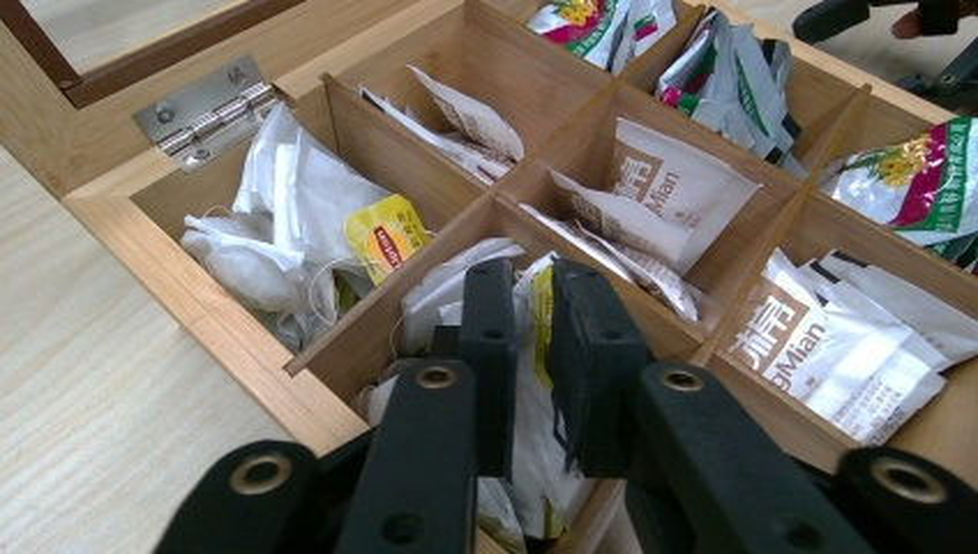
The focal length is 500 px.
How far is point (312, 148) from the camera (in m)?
0.150
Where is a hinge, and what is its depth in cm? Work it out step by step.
Location: (208, 116)
Opposite edges: (159, 145), (262, 83)
Span in the image = sqrt((262 - 159)**2 + (145 - 83)**2) = 120 px
Real span ~ 3.6 cm
Distance from the camera = focal length * real span / span in the image = 500 * 3.6 / 120 = 15.0 cm
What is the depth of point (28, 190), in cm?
21.8
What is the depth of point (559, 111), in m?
0.195
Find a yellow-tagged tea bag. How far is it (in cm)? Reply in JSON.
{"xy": [386, 229], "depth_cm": 14.9}
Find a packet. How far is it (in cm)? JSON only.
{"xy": [905, 183], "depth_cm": 17.2}
